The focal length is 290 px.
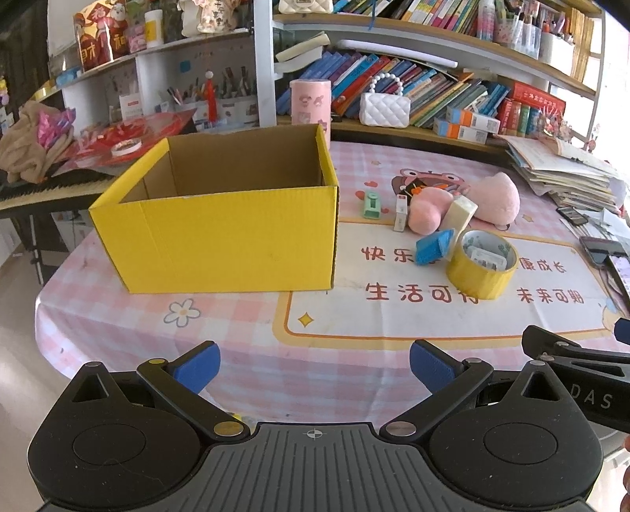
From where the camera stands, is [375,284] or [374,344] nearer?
[374,344]

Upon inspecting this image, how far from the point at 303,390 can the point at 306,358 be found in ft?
0.156

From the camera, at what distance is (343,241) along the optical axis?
1.211 feet

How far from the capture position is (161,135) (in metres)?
0.588

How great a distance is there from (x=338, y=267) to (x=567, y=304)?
0.323 m

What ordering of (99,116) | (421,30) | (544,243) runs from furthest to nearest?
(99,116) > (421,30) > (544,243)

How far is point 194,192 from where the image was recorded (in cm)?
43.7

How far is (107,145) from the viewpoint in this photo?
570mm

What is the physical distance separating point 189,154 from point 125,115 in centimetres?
64.8

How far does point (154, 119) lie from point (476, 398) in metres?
0.903

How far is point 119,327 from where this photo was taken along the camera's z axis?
0.855 ft

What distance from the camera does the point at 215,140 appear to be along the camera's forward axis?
0.388 metres

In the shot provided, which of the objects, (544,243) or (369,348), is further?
(544,243)

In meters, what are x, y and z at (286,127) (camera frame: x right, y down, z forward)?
(-0.045, -0.213, 0.394)

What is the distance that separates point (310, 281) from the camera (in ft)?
0.970

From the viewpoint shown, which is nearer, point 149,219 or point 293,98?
point 149,219

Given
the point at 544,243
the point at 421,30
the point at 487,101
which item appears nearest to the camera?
the point at 544,243

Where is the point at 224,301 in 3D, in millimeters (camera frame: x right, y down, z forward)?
(-95, 31, 292)

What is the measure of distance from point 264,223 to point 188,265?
0.316ft

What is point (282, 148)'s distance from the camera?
42.0 centimetres

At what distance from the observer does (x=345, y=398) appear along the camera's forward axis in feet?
0.894

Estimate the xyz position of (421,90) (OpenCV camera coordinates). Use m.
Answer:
(0.274, -0.476, 0.628)

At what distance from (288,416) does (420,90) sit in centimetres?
77.8
